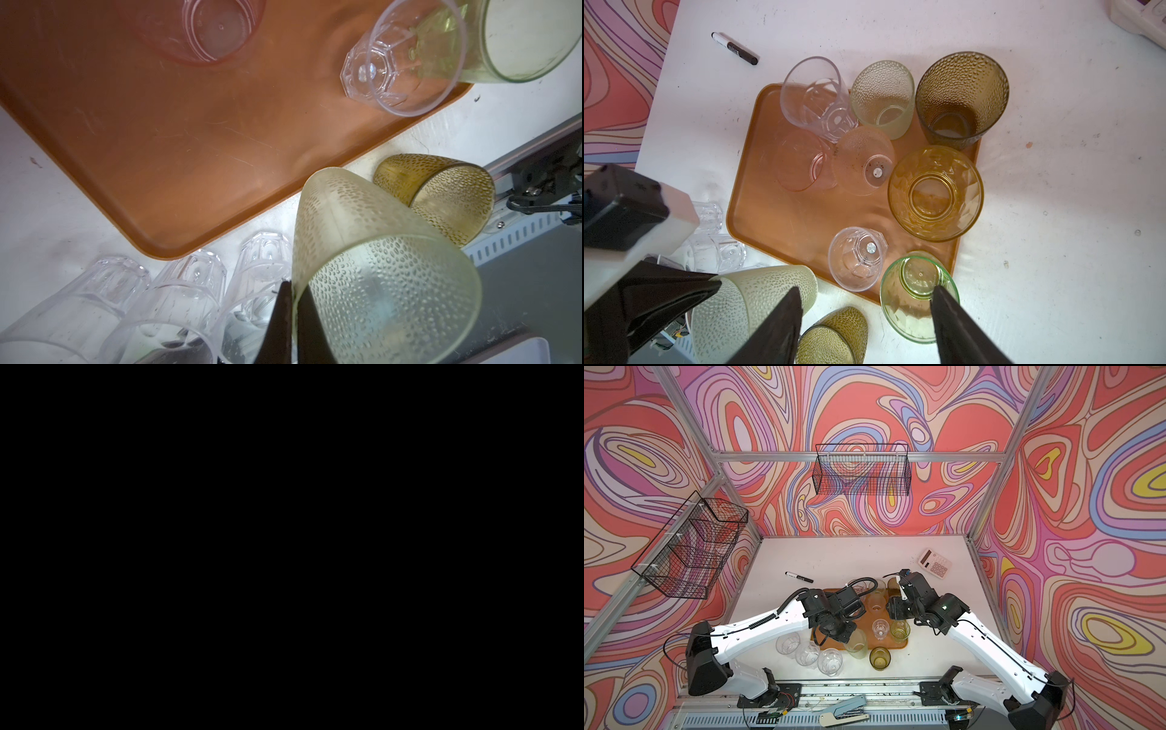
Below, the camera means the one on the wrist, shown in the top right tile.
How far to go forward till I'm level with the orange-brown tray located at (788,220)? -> 0.213 metres
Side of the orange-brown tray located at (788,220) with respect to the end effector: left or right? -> left
